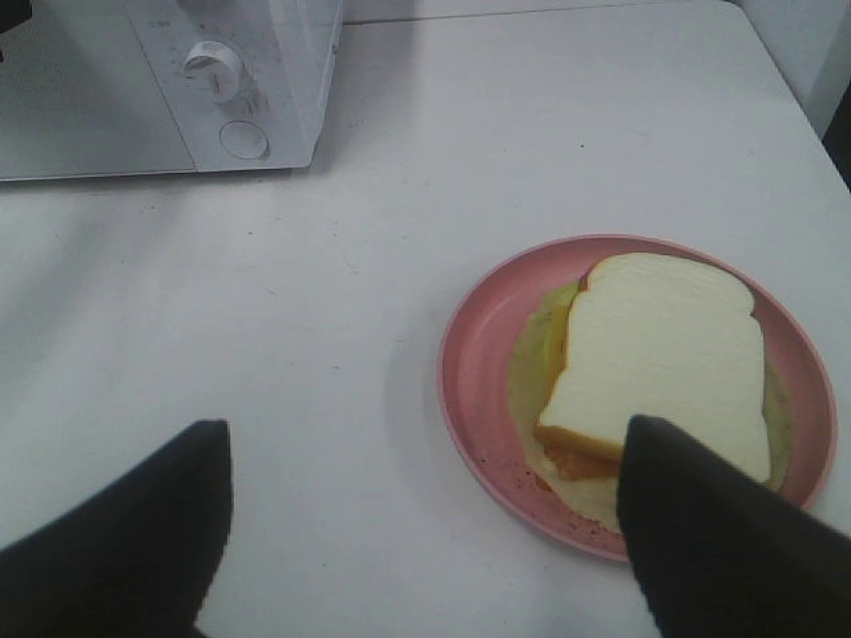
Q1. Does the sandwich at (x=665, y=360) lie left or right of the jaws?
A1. right

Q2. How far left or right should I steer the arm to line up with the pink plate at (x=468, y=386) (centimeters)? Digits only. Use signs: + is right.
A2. 3.1

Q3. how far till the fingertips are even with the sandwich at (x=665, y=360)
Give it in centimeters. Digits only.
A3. 20.9

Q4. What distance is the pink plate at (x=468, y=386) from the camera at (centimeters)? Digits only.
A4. 39.9

